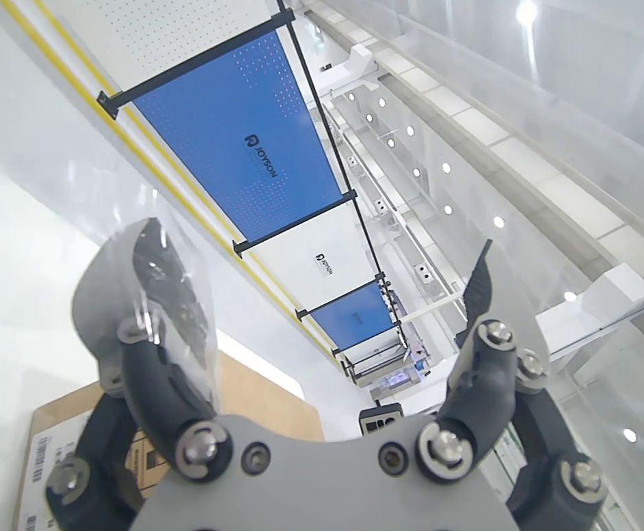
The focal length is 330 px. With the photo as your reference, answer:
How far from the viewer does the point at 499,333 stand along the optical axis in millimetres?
83

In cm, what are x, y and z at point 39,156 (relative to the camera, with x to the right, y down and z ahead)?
(-109.8, -41.9, 119.5)

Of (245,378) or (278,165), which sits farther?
(278,165)

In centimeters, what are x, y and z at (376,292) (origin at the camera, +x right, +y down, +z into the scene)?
(64.4, 30.8, 389.6)

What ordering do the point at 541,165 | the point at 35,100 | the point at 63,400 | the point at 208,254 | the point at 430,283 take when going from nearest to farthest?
the point at 63,400, the point at 35,100, the point at 208,254, the point at 541,165, the point at 430,283

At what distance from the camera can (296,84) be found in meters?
1.95

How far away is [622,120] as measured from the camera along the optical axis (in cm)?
387.7

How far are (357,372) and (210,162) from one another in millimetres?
3995

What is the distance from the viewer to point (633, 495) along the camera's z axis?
4.77 meters

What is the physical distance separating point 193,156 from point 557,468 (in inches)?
96.41

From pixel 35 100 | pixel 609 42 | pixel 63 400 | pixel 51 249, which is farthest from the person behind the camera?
pixel 609 42

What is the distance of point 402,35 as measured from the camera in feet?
20.45

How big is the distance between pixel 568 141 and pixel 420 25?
346.2 cm

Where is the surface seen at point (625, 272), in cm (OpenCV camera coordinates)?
(406.0, 11.7, 416.0)

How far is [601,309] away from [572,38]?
12.101ft

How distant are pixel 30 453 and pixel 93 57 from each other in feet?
7.22

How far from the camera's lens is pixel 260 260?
3139mm

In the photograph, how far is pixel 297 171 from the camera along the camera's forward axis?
2.46 meters

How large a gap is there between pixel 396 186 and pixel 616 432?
607.6 centimetres

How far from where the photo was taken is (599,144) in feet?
14.17

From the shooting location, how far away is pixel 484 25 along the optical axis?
182.88 inches

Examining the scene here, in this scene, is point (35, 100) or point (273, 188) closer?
point (35, 100)

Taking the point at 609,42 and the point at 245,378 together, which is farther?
the point at 609,42
